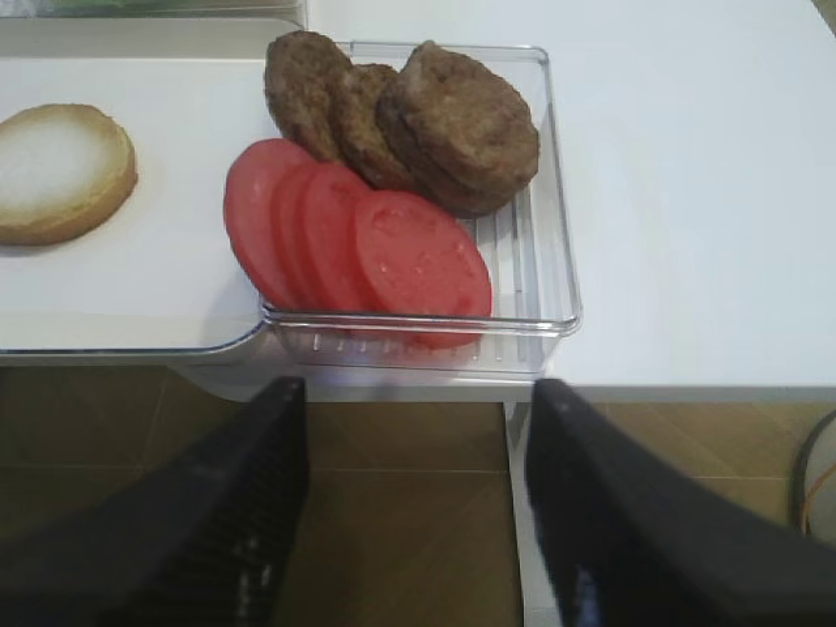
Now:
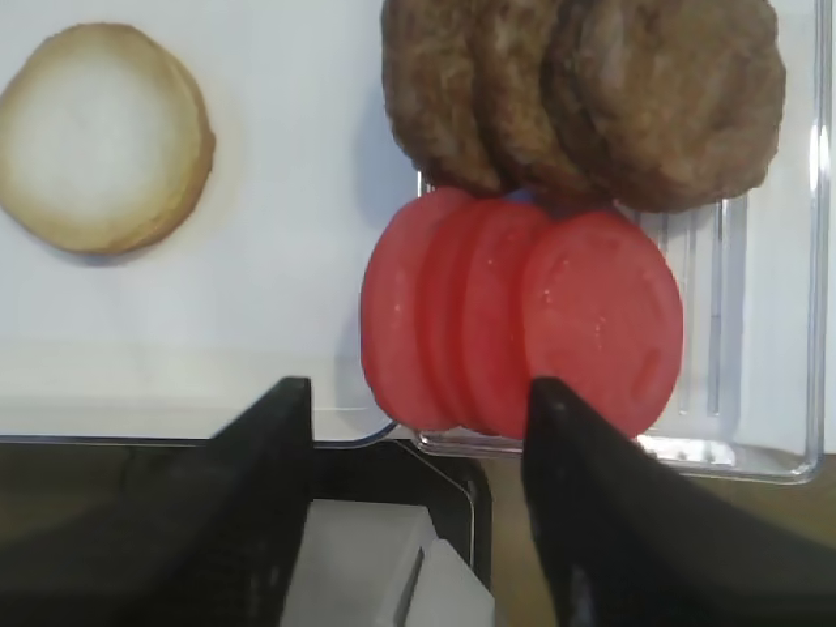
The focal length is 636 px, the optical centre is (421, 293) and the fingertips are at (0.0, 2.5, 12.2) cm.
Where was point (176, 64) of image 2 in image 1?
[121, 129]
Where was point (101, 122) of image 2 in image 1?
[50, 153]
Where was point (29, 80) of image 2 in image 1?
[1, 129]
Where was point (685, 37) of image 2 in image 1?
[466, 96]
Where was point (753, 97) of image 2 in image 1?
[516, 136]
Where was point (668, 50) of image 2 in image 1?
[454, 96]
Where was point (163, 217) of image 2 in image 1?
[83, 208]
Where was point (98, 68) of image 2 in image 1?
[60, 127]
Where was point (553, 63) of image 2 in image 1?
[382, 100]
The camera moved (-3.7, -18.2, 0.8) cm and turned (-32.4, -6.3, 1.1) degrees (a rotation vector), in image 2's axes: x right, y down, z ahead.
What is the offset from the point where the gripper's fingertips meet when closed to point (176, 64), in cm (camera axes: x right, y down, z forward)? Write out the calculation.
Same point in image 1: (121, 129)
Lens distortion: small
Corrected for the turn = (121, 129) rotated by (32.4, 6.3, -1.1) degrees = (98, -349)
Parallax in y = -349 - 64 = -413 px
Pixels from centre = -349 - 293 = -642 px
Depth = (focal length * move down - pixels from centre * move ahead) / parallax = (636 * (-18.2) - (-642) * 0.8) / (-413) = (-11575.2 - (-513.6)) / (-413) = -11061.6 / (-413) = 26.8 cm
Right of the camera ≈ -10.2 cm
Down from the camera ≈ -9.6 cm
From the fingertips = (right, down, depth) - fingertips = (-10.2, -9.6, 26.8) - (0.0, 2.5, 12.2) = (-10.2, -12.1, 14.6) cm
Between the fingers? no
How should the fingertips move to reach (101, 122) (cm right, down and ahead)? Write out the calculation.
Same point in image 1: (50, 153)
Lens distortion: small
Corrected for the turn = (50, 153) rotated by (32.4, 6.3, -1.1) degrees = (23, -297)
Parallax in y = -297 - 122 = -419 px
Pixels from centre = -297 - 293 = -590 px
Depth = (focal length * move down - pixels from centre * move ahead) / parallax = (636 * (-18.2) - (-590) * 0.8) / (-419) = (-11575.2 - (-472)) / (-419) = -11103.2 / (-419) = 26.5 cm
Right of the camera = (x - centre x) * depth / focal length = (101 - 421) * 26.5 / 636 = -13.3 cm
Down from the camera = (y - centre y) * depth / focal length = (122 - 293) * 26.5 / 636 = -7.1 cm
From the fingertips = (right, down, depth) - fingertips = (-13.3, -7.1, 26.5) - (0.0, 2.5, 12.2) = (-13.3, -9.6, 14.3) cm
Between the fingers? no
